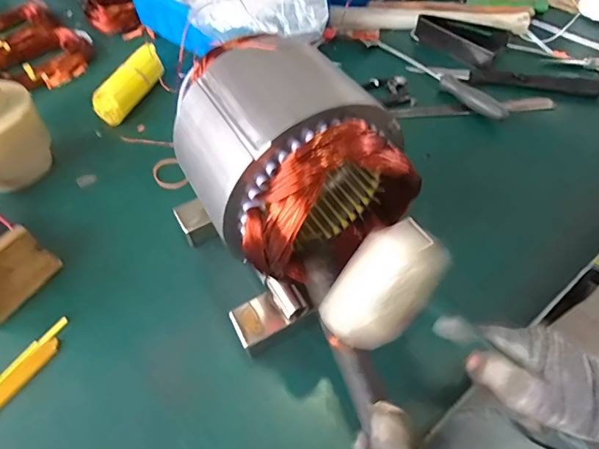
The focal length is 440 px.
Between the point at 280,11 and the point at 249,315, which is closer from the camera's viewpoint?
the point at 249,315

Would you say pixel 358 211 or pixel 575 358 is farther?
pixel 358 211

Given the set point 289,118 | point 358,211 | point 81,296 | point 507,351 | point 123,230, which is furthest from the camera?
point 123,230

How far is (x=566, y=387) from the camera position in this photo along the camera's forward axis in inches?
11.47

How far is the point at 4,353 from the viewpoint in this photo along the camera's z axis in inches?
15.61

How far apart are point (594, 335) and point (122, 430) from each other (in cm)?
112.3

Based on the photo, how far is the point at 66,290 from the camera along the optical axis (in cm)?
42.9

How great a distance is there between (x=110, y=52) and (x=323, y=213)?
1.692ft

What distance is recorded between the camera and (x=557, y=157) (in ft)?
1.677

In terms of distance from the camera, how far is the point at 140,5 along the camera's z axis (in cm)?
68.4

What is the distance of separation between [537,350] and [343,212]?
0.178 metres

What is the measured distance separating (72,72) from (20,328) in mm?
416

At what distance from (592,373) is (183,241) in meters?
0.364

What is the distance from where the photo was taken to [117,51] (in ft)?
2.284

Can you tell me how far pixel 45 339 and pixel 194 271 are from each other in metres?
0.143

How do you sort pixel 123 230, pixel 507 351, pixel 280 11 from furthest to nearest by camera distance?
pixel 280 11 → pixel 123 230 → pixel 507 351

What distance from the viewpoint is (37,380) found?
37.5 centimetres

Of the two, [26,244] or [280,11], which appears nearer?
[26,244]

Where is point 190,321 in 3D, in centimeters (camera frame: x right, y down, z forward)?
(-10.0, 8.9, 40.4)

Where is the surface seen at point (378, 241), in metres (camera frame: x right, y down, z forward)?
(0.052, 0.011, 0.292)

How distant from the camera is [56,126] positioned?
1.906ft

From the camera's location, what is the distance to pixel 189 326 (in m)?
0.402

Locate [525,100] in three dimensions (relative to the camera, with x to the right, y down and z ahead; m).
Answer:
(0.282, -0.155, 0.549)
